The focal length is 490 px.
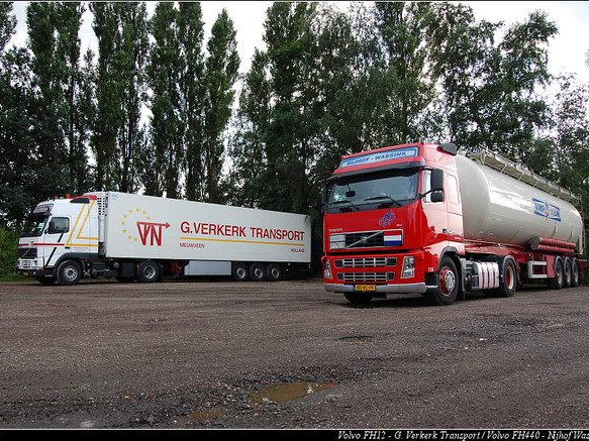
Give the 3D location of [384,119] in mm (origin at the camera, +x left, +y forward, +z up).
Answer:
(-4719, 25708, 5308)

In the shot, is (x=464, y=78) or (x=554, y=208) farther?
(x=464, y=78)

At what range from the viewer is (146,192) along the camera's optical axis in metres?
31.1

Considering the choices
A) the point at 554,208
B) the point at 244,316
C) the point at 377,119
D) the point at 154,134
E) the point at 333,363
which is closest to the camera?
the point at 333,363

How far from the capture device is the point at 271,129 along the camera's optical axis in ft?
101

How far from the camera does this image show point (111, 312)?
9043 mm

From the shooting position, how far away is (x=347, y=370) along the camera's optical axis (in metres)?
4.49

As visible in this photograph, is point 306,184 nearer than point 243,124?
Yes

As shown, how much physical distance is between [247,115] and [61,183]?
15144 millimetres

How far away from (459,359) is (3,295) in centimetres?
1218

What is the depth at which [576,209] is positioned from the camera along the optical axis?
21071 mm

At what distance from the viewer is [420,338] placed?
244 inches

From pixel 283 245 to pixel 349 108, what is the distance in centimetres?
819

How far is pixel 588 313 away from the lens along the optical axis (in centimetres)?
902

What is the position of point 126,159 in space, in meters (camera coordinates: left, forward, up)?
(10.58, 30.55, 3.82)

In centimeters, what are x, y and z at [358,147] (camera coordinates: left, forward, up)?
(-350, 2692, 401)

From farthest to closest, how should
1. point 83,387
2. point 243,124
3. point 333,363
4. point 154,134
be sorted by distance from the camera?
1. point 243,124
2. point 154,134
3. point 333,363
4. point 83,387

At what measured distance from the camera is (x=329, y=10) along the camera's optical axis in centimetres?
2994

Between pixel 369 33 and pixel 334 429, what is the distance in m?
29.0

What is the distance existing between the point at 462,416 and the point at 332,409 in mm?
856

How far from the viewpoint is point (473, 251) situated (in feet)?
39.4

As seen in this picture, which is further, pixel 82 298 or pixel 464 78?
pixel 464 78

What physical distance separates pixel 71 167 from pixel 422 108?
66.3ft
